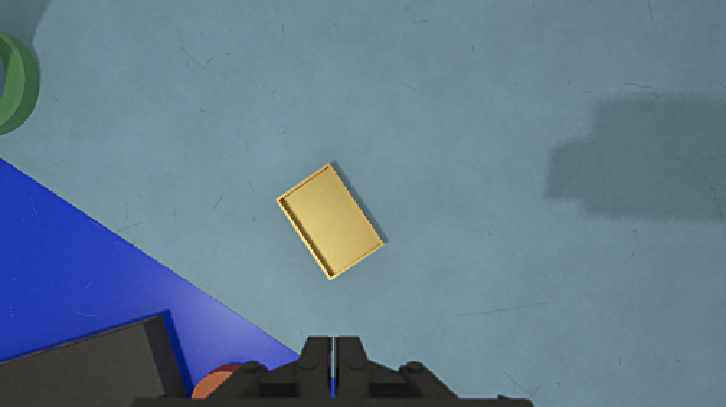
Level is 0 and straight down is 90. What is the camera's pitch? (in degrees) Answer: Around 87°.
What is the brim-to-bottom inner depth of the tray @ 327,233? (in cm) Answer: Around 0.8 cm.
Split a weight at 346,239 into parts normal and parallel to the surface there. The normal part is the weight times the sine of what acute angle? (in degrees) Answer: Around 90°.
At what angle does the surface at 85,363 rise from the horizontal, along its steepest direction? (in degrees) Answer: Around 0°.
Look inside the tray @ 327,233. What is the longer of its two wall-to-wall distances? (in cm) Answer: Around 7.4 cm.
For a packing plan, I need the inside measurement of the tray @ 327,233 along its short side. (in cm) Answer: Around 4.8 cm.
